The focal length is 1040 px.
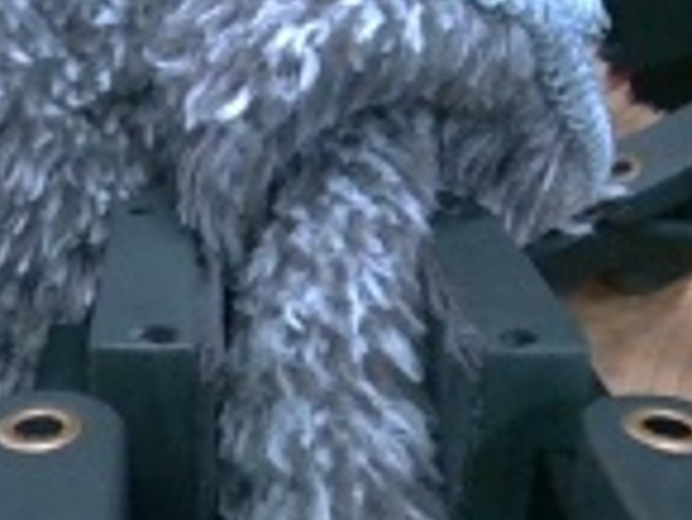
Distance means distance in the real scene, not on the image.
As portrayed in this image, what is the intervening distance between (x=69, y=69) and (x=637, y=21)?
121 mm

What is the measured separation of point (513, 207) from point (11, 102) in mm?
54

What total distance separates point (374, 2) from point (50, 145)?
0.109ft

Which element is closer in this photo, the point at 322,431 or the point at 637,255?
the point at 322,431

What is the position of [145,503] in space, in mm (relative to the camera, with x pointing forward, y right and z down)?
(82, -16, 20)

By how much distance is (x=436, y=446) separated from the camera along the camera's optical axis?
0.287 ft

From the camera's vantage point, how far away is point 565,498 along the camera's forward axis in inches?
3.13

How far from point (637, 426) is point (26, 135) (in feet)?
0.196

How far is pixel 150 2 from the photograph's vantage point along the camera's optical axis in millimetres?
103

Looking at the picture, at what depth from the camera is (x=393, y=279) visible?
0.304 ft

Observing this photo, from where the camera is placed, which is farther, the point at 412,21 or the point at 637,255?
the point at 637,255

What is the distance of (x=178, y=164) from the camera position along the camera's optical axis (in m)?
0.097

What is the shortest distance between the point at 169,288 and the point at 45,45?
2.9 cm

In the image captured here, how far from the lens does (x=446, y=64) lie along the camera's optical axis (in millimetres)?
98

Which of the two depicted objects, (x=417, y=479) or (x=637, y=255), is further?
(x=637, y=255)

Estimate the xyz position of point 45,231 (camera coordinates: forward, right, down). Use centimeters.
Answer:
(9.8, -2.9, -0.3)

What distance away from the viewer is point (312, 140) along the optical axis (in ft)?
0.318

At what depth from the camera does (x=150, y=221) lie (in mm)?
99

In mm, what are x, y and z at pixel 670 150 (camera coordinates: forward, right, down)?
(147, 43, -15)

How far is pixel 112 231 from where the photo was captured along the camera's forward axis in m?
0.097

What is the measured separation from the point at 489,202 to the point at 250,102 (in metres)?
0.031
